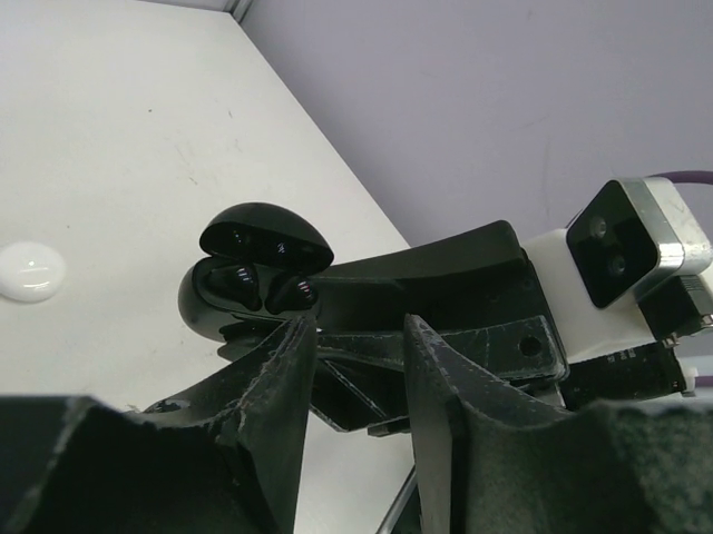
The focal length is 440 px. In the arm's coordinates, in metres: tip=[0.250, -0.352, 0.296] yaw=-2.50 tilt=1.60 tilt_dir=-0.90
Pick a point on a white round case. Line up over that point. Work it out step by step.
White round case: pixel (28, 273)
Spot straight below the gripper: (328, 344)
Gap right in the image ≈ -0.123 m
Gap up in the image ≈ 0.129 m
Image right, in the arm's axes = (cos(yaw), sin(yaw)) = (cos(-2.50), sin(-2.50)) = (-0.801, -0.598)
Image up, in the arm's axes = (-sin(yaw), cos(yaw)) = (0.598, -0.801)
Move = gap right × image right + gap up × image up = -0.123 × (-0.801, -0.598) + 0.129 × (0.598, -0.801) = (0.176, -0.030) m
New position = tip + move = (0.250, -0.352) + (0.176, -0.030) = (0.426, -0.382) m
Distance to move = √(0.176² + (-0.030)²) = 0.179 m
Already lined up (within 0.02 m)? 0.179 ≥ 0.02, so no
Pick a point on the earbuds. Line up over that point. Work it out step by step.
Earbuds: pixel (292, 292)
Spot straight below the gripper: (328, 344)
Gap right in the image ≈ -0.022 m
Gap up in the image ≈ 0.009 m
Image right, in the arm's axes = (cos(yaw), sin(yaw)) = (cos(-2.50), sin(-2.50)) = (-0.801, -0.598)
Image up, in the arm's axes = (-sin(yaw), cos(yaw)) = (0.598, -0.801)
Move = gap right × image right + gap up × image up = -0.022 × (-0.801, -0.598) + 0.009 × (0.598, -0.801) = (0.023, 0.006) m
New position = tip + move = (0.250, -0.352) + (0.023, 0.006) = (0.273, -0.346) m
Distance to move = √(0.023² + 0.006²) = 0.024 m
Already lined up (within 0.02 m)? 0.024 ≥ 0.02, so no
